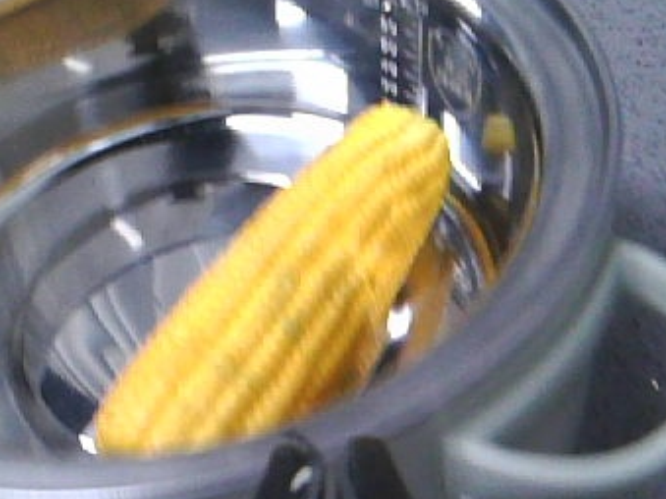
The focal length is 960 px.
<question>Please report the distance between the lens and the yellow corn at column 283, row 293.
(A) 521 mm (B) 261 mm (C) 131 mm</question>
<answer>(B)</answer>
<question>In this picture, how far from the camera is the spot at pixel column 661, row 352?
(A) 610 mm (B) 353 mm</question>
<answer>(B)</answer>
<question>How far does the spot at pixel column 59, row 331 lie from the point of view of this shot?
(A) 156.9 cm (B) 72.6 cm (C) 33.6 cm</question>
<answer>(C)</answer>
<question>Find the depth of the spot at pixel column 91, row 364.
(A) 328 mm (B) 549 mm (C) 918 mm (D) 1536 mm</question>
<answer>(A)</answer>
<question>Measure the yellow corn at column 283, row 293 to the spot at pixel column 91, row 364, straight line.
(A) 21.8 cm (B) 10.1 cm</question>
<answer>(B)</answer>
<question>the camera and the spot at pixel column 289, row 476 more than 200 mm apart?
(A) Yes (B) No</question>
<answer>(B)</answer>
